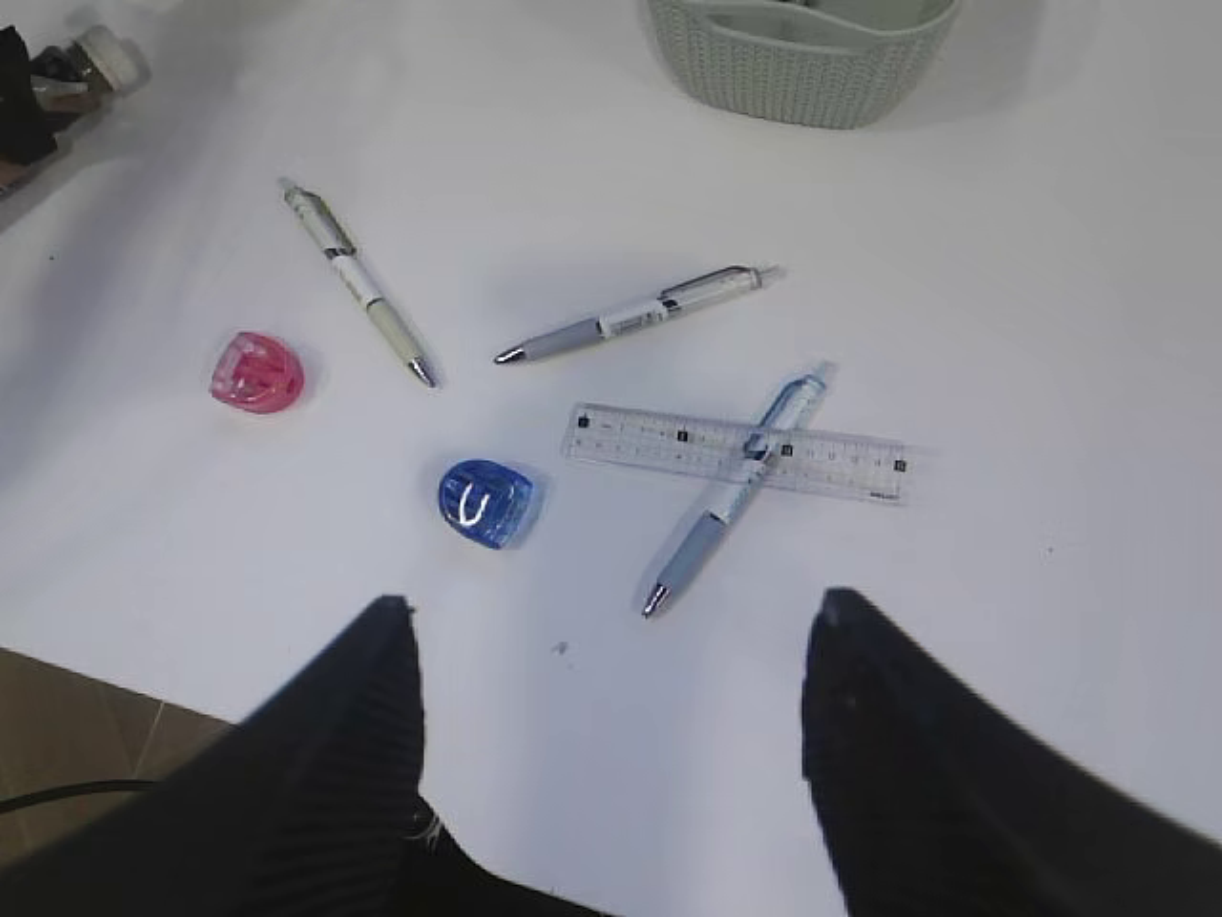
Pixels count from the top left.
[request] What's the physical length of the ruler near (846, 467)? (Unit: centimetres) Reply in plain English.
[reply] I'd put the ruler near (846, 467) at 16.2 cm.
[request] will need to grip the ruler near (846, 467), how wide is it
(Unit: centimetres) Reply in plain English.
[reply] Roughly 2.9 cm.
